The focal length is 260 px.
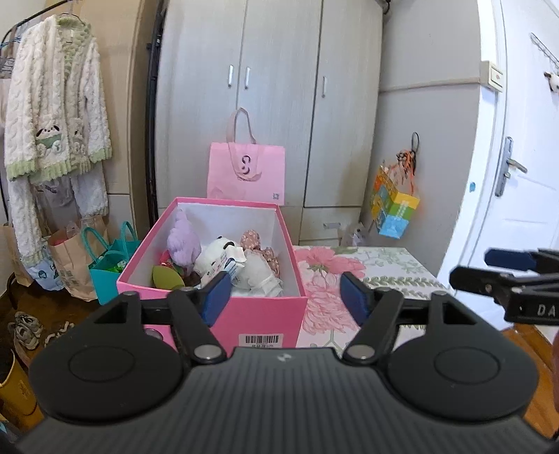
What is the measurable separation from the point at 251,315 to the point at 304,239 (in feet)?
3.720

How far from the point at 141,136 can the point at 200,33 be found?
1.947ft

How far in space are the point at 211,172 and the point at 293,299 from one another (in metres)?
0.857

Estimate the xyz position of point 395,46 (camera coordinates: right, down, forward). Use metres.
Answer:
(0.570, -0.856, 1.017)

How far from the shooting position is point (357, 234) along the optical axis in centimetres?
134.5

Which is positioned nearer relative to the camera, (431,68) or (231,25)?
(431,68)

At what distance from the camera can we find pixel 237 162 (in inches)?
40.85

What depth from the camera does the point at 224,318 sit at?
249mm

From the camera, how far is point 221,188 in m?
1.016

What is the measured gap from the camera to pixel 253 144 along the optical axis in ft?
3.667

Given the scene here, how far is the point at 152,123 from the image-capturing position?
1.019 m

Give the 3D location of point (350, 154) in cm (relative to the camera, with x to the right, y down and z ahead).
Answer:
(34.1, -31.2, 125.9)

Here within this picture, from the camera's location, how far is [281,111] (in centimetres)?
109.4

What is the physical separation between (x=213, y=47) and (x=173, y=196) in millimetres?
688

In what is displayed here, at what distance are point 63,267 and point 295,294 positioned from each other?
1.084 meters

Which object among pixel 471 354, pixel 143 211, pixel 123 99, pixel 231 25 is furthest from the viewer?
pixel 143 211

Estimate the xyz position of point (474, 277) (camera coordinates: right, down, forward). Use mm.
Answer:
(129, 41, 137)

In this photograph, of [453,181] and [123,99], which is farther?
[123,99]

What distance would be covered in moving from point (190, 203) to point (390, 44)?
127.9cm

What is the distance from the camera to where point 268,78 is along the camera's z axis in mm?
1021

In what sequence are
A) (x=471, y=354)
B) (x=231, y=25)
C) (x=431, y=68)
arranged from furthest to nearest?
(x=231, y=25)
(x=431, y=68)
(x=471, y=354)

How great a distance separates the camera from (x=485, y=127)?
0.618m

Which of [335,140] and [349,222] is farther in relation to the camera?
[349,222]
